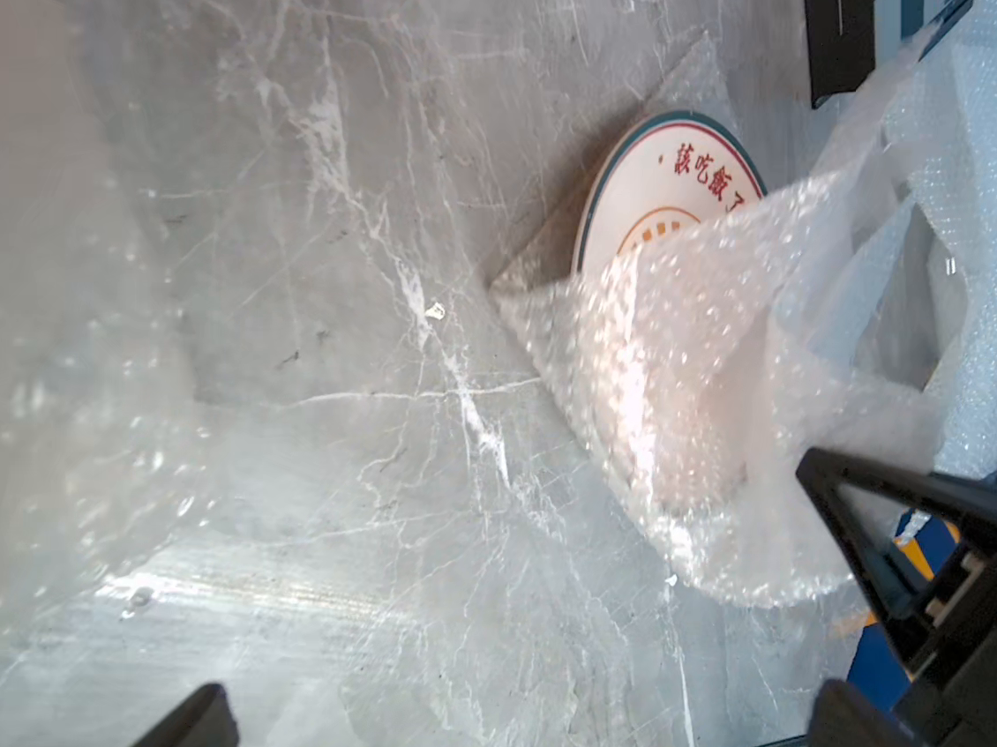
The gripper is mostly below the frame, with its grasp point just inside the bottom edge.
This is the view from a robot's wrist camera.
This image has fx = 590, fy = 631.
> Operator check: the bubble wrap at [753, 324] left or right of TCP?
right
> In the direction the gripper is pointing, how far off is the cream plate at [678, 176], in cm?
21.8
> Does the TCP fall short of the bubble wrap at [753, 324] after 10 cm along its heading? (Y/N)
Y.
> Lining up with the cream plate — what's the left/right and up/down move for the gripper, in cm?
right: 6.9 and up: 4.3
